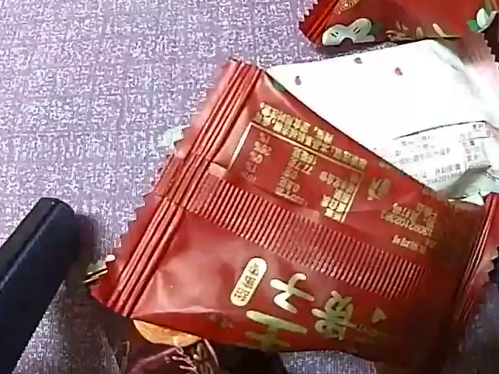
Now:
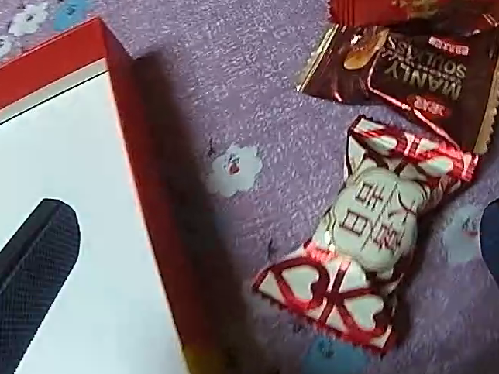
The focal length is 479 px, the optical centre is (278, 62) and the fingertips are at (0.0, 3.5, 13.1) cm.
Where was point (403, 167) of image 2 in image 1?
out of view
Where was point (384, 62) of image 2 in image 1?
[171, 365]
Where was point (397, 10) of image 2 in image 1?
[216, 329]
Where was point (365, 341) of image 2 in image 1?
out of view
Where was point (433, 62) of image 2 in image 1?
out of view
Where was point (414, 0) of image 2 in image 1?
[255, 328]
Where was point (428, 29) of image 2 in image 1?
[260, 371]
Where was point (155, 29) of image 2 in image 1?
out of view
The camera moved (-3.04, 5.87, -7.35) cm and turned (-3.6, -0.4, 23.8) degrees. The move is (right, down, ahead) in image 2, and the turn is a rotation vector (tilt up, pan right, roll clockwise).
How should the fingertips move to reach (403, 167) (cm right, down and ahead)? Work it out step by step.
In image 1: out of view, so can't triangulate
Estimated depth ≈ 13.6 cm
Right of the camera ≈ 3.7 cm
Down from the camera ≈ 3.1 cm
From the fingertips = (right, down, depth) - fingertips = (3.7, 3.1, 13.6) - (0.0, 3.5, 13.1) = (3.7, -0.4, 0.5) cm
Would closing now pinch that exact spot? maybe
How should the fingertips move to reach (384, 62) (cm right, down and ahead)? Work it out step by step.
In image 1: (171, 365)
Lens distortion: too large to triangulate
Estimated depth ≈ 15.2 cm
Right of the camera = (x - centre x) × depth / focal length = (384 - 278) × 15.2 / 479 = 3.4 cm
Down from the camera = (y - centre y) × depth / focal length = (62 - 62) × 15.2 / 479 = 0.0 cm
From the fingertips = (right, down, depth) - fingertips = (3.4, 0.0, 15.2) - (0.0, 3.5, 13.1) = (3.4, -3.5, 2.1) cm
Would closing now pinch that exact spot? no
